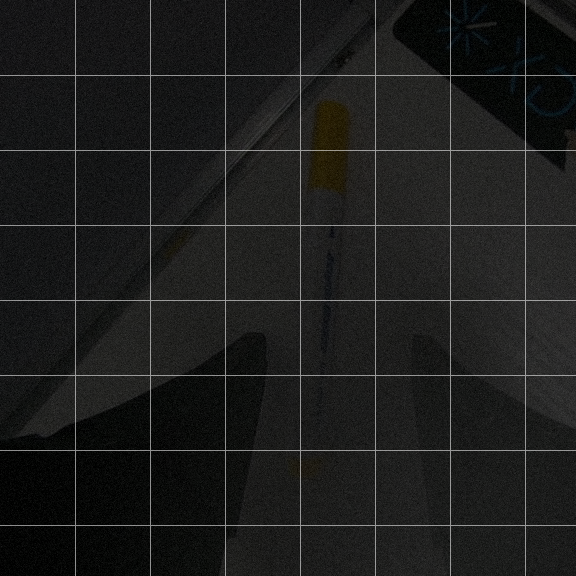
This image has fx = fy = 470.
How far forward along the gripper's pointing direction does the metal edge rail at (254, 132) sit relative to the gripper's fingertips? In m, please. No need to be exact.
0.10 m
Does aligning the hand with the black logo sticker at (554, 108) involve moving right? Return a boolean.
true
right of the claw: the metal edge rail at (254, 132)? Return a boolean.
false
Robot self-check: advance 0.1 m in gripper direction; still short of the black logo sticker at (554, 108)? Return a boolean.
false
